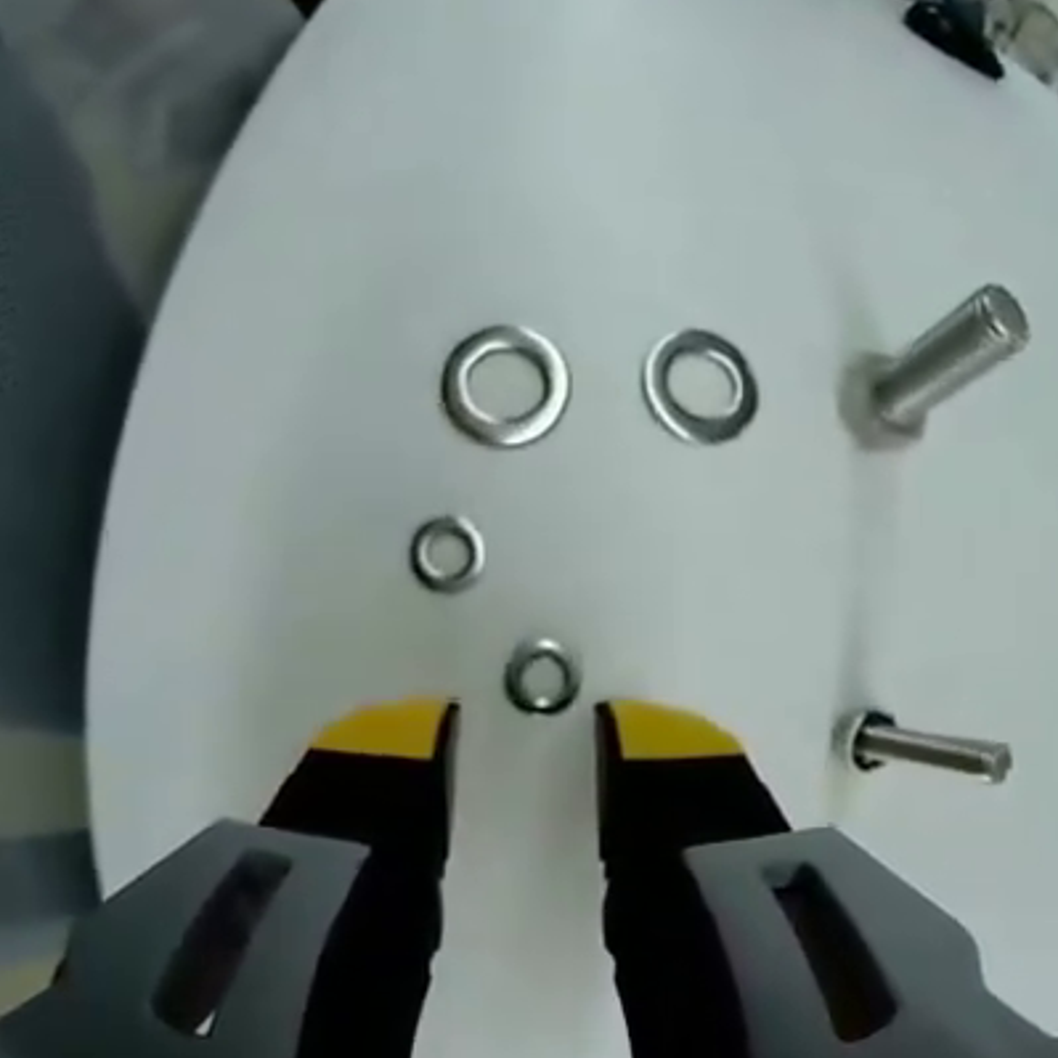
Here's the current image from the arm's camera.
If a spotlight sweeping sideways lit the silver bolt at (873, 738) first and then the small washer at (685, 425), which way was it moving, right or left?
left

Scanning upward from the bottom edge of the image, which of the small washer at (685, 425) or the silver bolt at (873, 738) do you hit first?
the silver bolt

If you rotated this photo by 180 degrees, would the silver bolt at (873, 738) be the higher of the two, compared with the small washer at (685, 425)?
yes

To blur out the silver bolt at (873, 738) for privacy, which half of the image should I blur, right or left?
right

